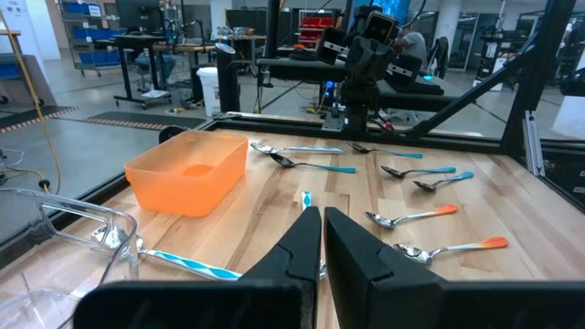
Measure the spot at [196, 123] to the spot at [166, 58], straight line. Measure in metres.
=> 1.96 m
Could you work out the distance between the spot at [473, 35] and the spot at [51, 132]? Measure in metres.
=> 5.73 m
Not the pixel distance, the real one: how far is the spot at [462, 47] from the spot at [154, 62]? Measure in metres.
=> 4.76 m
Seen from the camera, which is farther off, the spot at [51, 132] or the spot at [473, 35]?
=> the spot at [473, 35]
